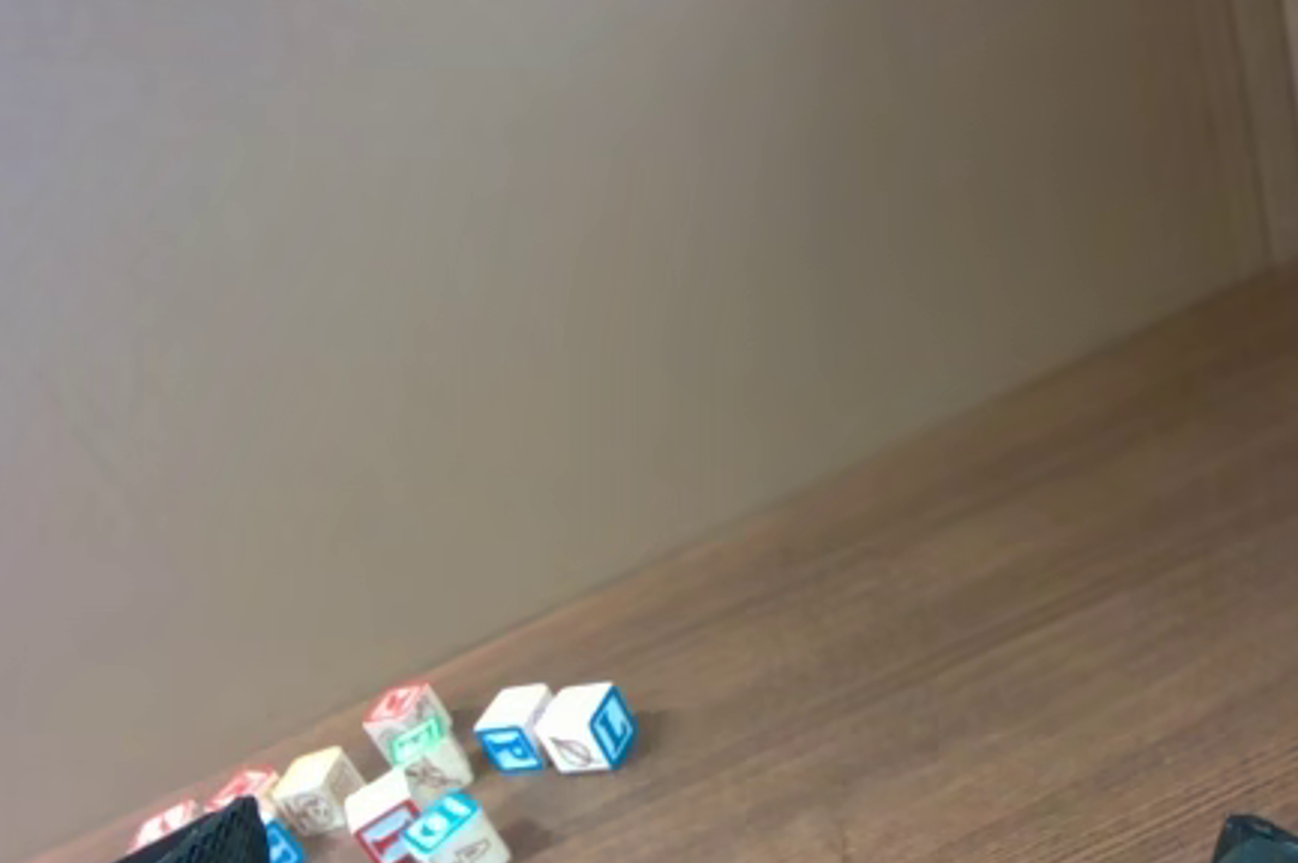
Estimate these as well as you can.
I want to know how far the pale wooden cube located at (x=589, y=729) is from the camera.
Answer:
450 mm
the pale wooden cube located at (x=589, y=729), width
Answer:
45 mm
